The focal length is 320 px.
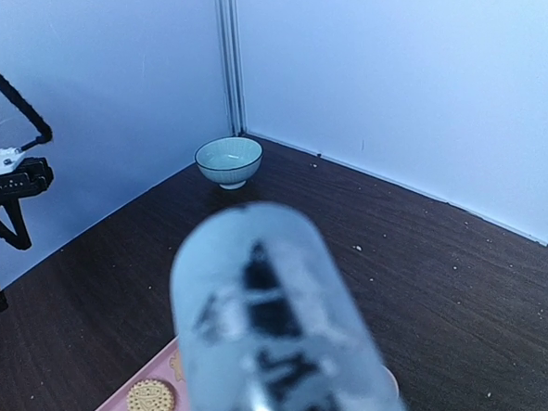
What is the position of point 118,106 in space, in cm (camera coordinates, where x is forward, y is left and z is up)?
(48.2, 27.1, 17.1)

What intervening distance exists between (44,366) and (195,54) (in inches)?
23.17

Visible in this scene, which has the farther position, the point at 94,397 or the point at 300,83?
the point at 300,83

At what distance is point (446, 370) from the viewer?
0.263m

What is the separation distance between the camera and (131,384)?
25.6cm

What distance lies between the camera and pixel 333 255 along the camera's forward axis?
40.5 centimetres

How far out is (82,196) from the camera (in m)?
0.481

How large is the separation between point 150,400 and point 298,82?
1.844 ft

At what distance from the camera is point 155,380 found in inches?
10.27

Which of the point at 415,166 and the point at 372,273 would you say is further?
the point at 415,166

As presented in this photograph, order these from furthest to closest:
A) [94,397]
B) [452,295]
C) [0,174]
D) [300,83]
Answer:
[300,83] → [452,295] → [94,397] → [0,174]

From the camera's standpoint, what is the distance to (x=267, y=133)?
0.693 meters

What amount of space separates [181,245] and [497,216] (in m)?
0.510

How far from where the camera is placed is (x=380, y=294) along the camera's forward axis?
0.350 metres

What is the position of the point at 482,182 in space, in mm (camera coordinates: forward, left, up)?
(435, -340, 36)

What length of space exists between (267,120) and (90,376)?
0.584 m

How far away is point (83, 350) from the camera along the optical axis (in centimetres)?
29.1

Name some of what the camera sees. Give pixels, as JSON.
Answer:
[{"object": "pale blue bowl", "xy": [229, 159]}]
